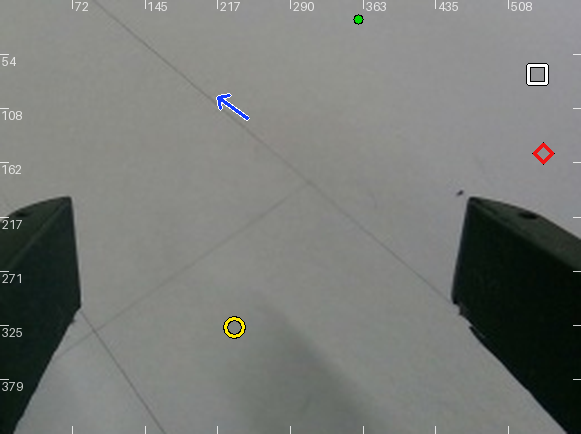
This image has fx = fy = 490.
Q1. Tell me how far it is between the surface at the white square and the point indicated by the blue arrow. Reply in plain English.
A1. Roughly 15 cm in a straight line.

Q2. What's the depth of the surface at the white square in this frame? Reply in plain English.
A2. I'd say 24 cm.

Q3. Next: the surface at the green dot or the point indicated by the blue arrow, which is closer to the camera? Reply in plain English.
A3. The point indicated by the blue arrow.

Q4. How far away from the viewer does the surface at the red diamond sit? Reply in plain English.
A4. I'd say 21 cm.

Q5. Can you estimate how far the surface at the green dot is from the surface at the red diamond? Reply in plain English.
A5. Looks like 11 cm.

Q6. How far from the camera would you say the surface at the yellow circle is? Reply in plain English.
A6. Close to 15 cm.

